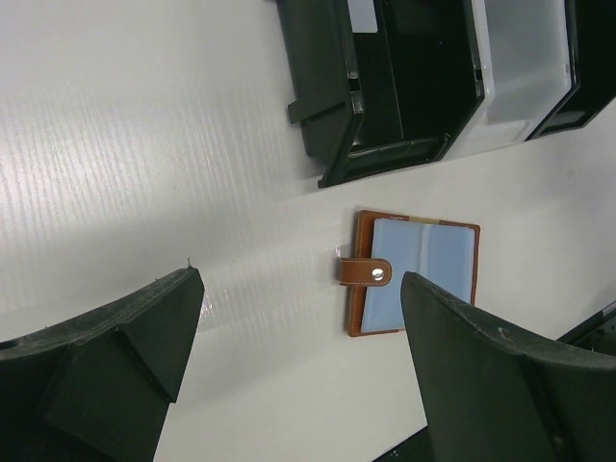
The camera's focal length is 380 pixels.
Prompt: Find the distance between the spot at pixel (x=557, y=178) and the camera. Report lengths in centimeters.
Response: Depth: 46.0 cm.

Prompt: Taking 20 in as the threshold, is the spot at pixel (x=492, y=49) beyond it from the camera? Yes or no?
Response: no

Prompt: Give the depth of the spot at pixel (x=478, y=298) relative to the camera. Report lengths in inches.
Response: 15.6 in.

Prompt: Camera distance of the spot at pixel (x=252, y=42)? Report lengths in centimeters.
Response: The depth is 26.1 cm.

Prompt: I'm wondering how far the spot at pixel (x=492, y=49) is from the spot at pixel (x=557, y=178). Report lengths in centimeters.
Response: Around 19.3 cm.

